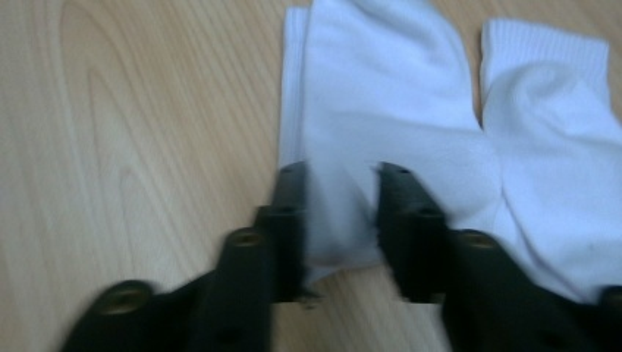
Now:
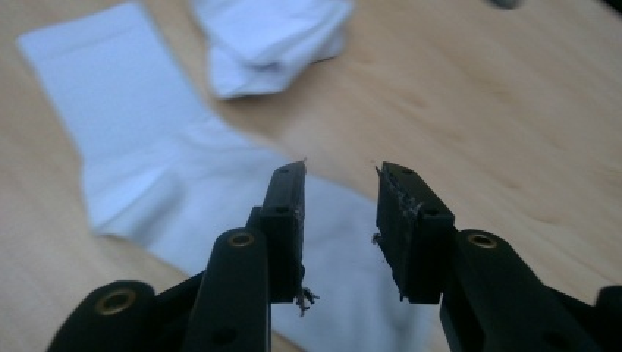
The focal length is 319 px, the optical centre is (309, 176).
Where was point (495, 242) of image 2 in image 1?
on the gripper
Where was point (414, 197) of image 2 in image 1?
on the gripper
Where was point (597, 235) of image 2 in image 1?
out of view
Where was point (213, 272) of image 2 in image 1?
on the gripper
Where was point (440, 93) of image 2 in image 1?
out of view
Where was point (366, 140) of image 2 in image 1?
out of view
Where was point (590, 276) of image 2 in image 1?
out of view
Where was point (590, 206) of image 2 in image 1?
out of view
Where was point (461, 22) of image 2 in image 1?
out of view
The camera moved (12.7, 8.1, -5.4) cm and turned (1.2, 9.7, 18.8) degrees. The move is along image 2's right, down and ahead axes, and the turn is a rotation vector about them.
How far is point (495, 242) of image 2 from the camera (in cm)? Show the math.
Same point in image 1: it moves with the camera, so can't triangulate
Estimated depth ≈ 7.0 cm
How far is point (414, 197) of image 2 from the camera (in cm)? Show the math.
Same point in image 1: it moves with the camera, so can't triangulate
Estimated depth ≈ 8.2 cm
